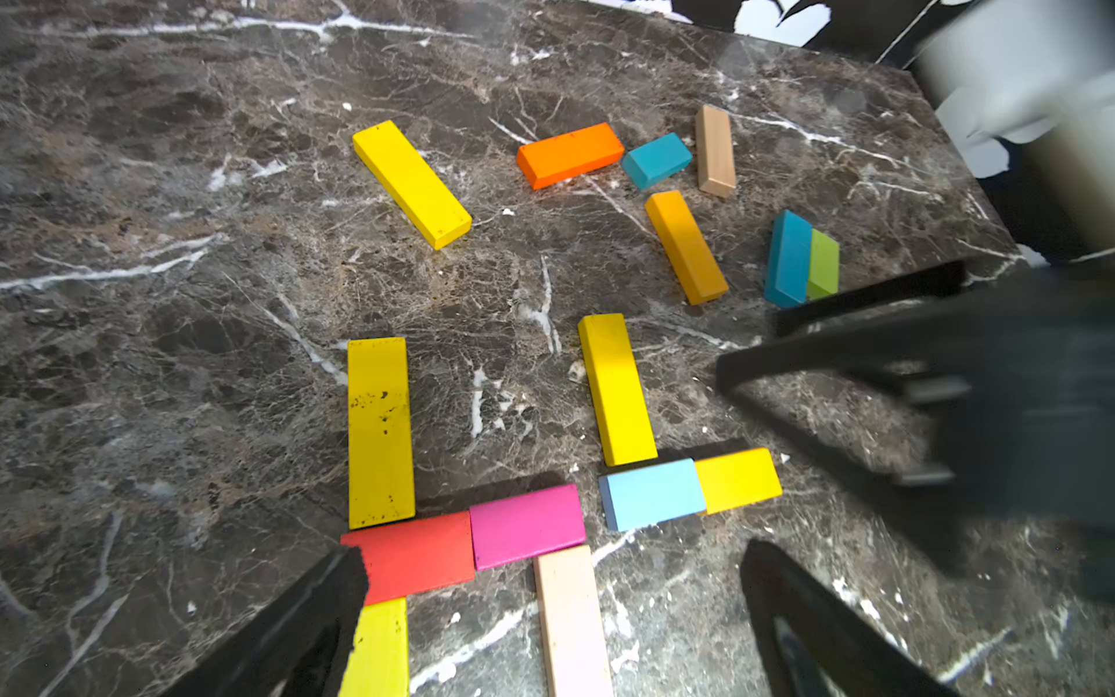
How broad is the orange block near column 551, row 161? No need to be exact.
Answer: approximately 3cm
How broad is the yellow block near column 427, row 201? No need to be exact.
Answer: approximately 3cm
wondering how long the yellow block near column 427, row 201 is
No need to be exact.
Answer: approximately 9cm
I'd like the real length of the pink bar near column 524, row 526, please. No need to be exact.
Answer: approximately 6cm
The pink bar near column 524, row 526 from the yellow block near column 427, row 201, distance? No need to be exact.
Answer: approximately 20cm
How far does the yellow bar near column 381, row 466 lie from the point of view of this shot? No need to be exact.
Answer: approximately 20cm
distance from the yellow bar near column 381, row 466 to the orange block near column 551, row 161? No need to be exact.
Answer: approximately 23cm
